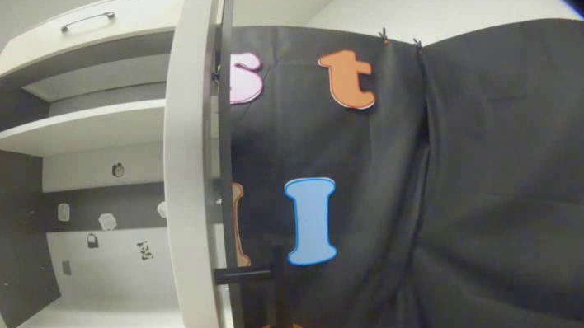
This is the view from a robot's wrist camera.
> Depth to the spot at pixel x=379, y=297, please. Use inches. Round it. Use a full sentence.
Along the camera's viewing axis, the spot at pixel x=379, y=297 is 31 inches out.
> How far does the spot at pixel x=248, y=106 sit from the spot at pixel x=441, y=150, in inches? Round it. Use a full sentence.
The spot at pixel x=248, y=106 lies at a distance from the spot at pixel x=441, y=150 of about 25 inches.
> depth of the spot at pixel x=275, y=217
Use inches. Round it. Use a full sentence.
Along the camera's viewing axis, the spot at pixel x=275, y=217 is 31 inches out.
